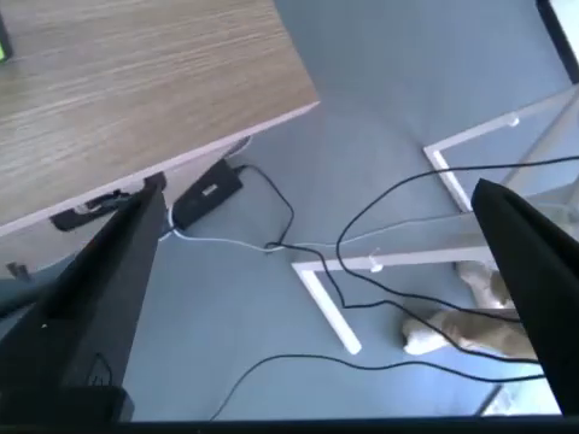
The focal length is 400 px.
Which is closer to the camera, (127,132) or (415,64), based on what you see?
(127,132)

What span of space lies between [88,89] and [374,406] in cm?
126.8

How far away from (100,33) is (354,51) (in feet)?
4.000

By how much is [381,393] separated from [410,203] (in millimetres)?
657

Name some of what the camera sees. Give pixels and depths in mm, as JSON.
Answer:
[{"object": "grey floor", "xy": [408, 72], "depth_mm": 1485}]

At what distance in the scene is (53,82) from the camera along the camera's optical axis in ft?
0.914

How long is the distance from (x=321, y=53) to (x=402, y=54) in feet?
1.214

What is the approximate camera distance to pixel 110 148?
290 mm

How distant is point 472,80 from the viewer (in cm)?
166.6

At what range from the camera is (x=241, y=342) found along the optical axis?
1.055m

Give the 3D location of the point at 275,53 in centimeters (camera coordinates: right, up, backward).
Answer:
(-1.2, 15.4, -36.6)

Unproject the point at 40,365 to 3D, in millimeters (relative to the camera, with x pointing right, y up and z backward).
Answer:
(-41, -24, -64)

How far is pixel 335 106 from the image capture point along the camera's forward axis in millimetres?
1313

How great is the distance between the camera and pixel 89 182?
28.0cm

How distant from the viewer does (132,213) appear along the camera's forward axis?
0.102 meters

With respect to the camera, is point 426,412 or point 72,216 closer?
point 72,216

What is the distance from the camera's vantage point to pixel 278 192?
116.8 centimetres

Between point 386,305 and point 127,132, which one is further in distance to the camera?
point 386,305
